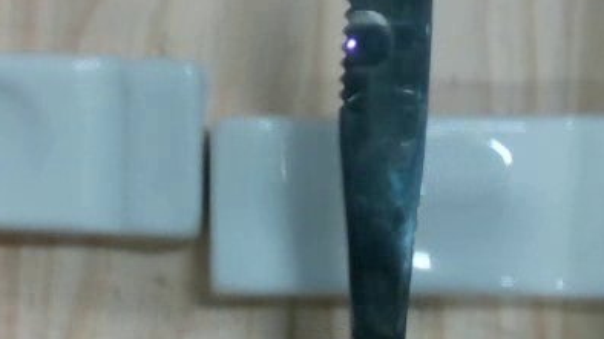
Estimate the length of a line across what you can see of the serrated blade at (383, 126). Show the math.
Actual size ~ 1.6 cm
Opposite edges: (340, 124), (426, 128)
Size in pixels = sqrt((426 - 340)**2 + (128 - 124)**2) = 86 px
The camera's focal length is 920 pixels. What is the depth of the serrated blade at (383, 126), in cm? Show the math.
Distance = focal length * actual size / size in pixels = 920 * 1.6 / 86 = 17.1 cm
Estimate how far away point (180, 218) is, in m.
0.24
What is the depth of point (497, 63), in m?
0.25
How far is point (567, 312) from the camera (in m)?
0.25
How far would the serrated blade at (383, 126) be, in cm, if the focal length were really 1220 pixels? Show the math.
Distance = focal length * actual size / size in pixels = 1220 * 1.6 / 86 = 22.7 cm
